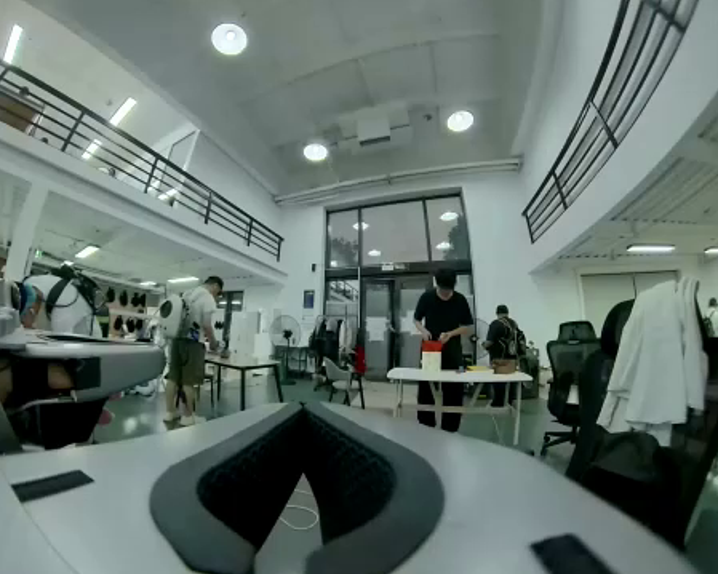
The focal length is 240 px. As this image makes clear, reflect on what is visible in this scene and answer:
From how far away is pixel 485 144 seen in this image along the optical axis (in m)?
5.044

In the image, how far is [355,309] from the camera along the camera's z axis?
568.8 cm

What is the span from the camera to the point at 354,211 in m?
6.225

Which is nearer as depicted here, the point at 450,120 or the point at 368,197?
the point at 450,120

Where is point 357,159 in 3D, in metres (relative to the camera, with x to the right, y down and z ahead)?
(0.046, -3.069, 5.460)

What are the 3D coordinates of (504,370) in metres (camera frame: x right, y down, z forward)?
(1.264, 0.697, 1.945)

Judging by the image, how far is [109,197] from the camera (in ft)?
6.457

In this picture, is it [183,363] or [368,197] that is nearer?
[183,363]

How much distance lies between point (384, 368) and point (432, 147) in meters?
5.140

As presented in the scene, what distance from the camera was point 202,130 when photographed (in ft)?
11.738

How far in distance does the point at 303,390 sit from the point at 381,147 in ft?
17.580

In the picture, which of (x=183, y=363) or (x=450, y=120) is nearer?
(x=183, y=363)

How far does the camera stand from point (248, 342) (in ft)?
17.101

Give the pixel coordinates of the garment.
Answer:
(656, 347)

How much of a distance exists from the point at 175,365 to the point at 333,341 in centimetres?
315.9

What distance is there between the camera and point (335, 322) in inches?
210.98

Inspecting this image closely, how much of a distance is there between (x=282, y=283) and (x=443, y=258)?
3872mm

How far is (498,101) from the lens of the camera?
4078 millimetres
